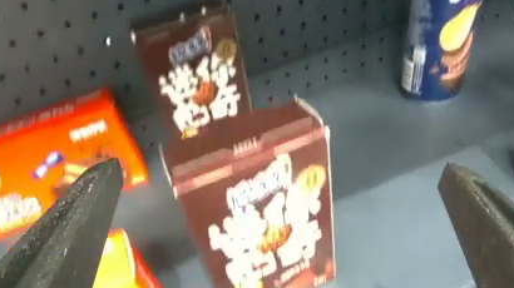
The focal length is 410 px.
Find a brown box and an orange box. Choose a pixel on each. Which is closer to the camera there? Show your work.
Brown box: pixel (250, 173), depth ~ 21.5 cm
Orange box: pixel (6, 168), depth ~ 38.2 cm
Depths: 21.5 < 38.2
Closer: brown box
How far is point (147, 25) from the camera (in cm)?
35.9
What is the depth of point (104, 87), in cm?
40.7
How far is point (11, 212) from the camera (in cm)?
41.7
